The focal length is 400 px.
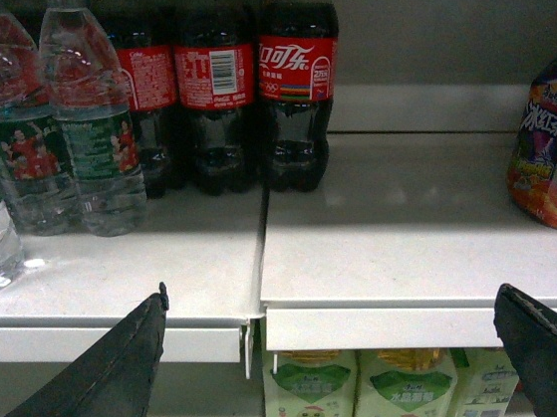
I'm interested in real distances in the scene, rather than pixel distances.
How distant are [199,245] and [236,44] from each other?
0.633 feet

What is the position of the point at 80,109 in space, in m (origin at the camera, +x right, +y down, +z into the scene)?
(-0.160, -0.080, 0.325)

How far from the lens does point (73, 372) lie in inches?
2.83

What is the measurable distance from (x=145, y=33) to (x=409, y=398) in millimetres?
436

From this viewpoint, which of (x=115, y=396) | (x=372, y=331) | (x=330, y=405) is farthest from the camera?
(x=330, y=405)

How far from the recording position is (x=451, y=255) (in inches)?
13.35

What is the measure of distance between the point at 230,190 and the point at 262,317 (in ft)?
0.663

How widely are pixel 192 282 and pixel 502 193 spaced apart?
350mm

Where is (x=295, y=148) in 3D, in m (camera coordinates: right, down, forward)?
(0.018, -0.063, 0.417)

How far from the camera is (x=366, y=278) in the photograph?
0.314 meters

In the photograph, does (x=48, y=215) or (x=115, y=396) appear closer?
(x=115, y=396)

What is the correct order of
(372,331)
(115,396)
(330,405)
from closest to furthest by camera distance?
1. (115,396)
2. (372,331)
3. (330,405)

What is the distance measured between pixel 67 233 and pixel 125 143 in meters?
0.112

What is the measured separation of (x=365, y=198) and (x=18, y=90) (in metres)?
0.333

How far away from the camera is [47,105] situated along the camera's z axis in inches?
13.46

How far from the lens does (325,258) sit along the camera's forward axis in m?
0.338

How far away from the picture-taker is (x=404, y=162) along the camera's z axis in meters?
0.512

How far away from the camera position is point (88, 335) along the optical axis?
0.963ft

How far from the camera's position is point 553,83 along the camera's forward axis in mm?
344

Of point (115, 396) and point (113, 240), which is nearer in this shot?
point (115, 396)

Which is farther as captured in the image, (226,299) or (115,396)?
(226,299)

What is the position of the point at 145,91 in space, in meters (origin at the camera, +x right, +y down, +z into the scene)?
(-0.128, -0.114, 0.388)

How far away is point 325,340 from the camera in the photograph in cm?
29.6
